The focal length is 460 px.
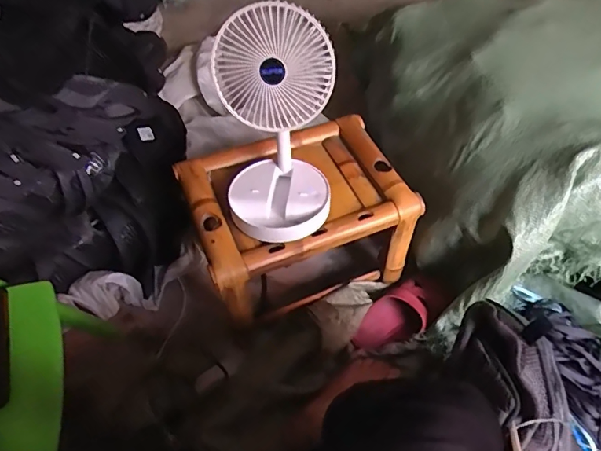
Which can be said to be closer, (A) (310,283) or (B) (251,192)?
(B) (251,192)

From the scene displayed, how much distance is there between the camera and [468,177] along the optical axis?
772 millimetres

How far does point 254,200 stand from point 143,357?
0.37 metres

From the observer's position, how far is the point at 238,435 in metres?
0.75

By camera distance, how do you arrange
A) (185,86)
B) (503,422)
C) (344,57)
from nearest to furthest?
1. (503,422)
2. (344,57)
3. (185,86)

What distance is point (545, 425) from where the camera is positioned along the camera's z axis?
1.360ft

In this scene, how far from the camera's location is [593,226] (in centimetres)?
74.1

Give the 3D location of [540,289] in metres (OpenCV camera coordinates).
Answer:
(0.490, 0.130, 0.940)

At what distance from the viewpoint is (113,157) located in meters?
0.86

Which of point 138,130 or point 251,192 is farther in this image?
point 138,130

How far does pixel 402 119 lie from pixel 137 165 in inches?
21.99

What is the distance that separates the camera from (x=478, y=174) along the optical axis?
2.489 feet

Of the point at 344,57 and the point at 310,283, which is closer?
the point at 310,283

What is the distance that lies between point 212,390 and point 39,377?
0.940ft

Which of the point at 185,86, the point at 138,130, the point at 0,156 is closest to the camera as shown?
the point at 0,156

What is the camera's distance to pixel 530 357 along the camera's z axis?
430mm

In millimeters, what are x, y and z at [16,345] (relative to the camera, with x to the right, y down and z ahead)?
(-352, 149, 574)

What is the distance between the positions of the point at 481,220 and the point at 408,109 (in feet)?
1.04

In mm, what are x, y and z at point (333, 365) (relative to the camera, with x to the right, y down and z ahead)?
(58, 247, 813)

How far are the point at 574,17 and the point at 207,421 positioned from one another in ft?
3.24

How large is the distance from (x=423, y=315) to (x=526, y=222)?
0.27 m

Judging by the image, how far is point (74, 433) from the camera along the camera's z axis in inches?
29.09

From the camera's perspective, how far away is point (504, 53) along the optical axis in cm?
85.8
